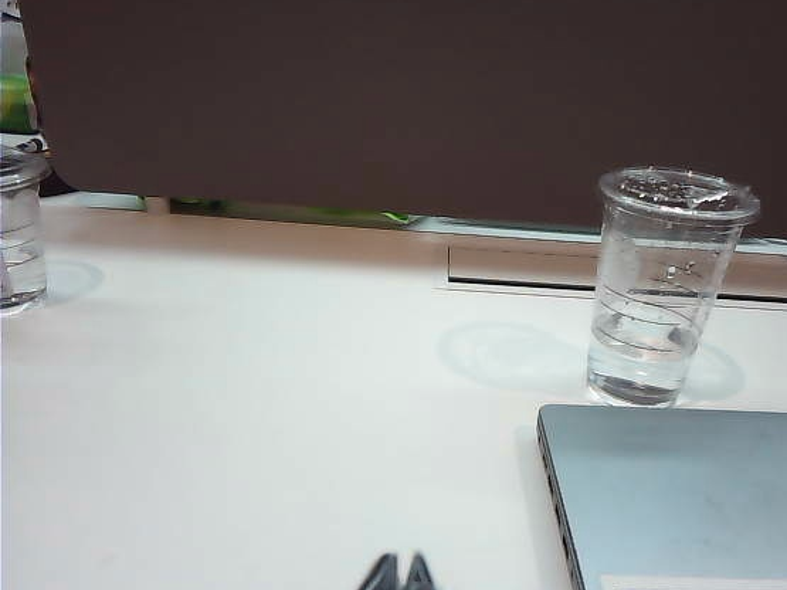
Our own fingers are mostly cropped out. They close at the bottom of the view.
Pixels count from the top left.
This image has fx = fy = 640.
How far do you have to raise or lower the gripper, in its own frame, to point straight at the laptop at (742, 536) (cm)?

15.7 down

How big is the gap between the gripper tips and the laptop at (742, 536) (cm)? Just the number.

26.1

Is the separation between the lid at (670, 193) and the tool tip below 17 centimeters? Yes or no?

no

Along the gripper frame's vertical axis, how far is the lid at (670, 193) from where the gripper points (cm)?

3.8 down

